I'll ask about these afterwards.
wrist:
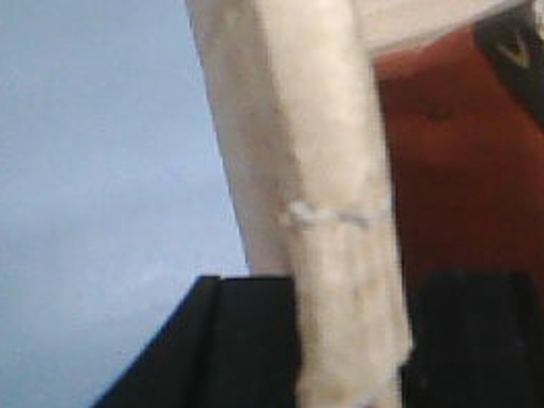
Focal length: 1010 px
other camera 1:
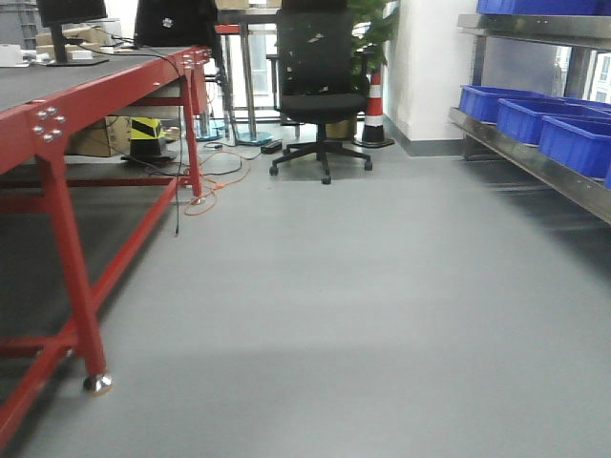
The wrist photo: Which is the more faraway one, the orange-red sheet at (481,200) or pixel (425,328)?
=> Between the orange-red sheet at (481,200) and pixel (425,328), the object deeper in the scene is the orange-red sheet at (481,200).
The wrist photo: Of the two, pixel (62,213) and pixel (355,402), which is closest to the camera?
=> Comparing pixel (62,213) and pixel (355,402), the smaller distance from the camera belongs to pixel (355,402).
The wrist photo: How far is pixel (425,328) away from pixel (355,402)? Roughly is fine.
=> The direct distance between pixel (425,328) and pixel (355,402) works out to 1 cm.
